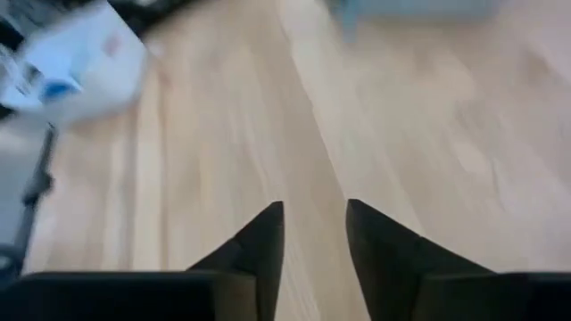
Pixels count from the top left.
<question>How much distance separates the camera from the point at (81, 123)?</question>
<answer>469 mm</answer>
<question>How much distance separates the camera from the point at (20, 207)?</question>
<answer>440 mm</answer>
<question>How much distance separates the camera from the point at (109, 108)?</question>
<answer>435 mm</answer>
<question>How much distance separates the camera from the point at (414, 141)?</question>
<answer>244 mm</answer>
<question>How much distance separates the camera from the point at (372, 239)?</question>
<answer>79 mm</answer>
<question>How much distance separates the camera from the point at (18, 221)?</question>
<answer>426 mm</answer>
